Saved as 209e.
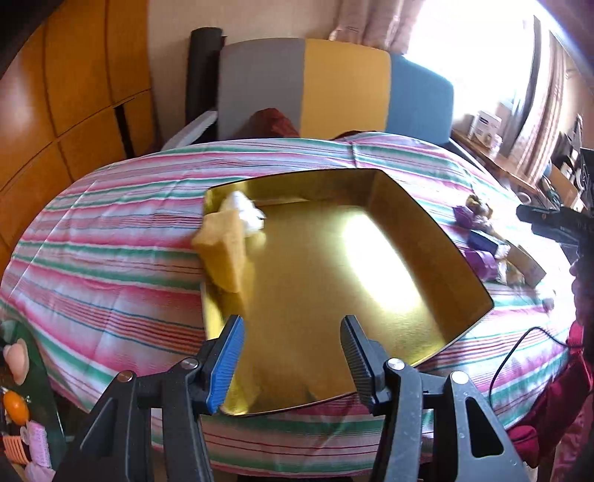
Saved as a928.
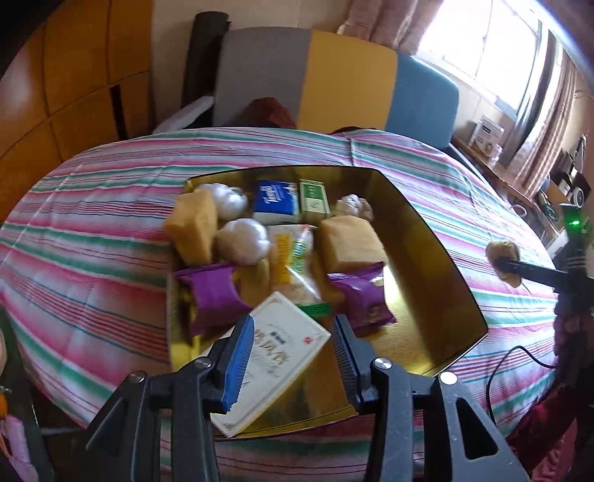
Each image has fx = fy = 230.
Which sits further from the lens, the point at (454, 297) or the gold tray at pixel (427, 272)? The gold tray at pixel (427, 272) is more distant.
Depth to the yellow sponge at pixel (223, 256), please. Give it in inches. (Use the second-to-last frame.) The yellow sponge at pixel (223, 256) sits about 8 in away.
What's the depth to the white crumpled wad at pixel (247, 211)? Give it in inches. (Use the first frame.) Roughly 10 in.
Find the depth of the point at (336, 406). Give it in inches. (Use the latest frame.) I'd estimate 6 in.
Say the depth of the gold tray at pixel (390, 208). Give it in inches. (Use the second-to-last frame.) It's 13 in away.
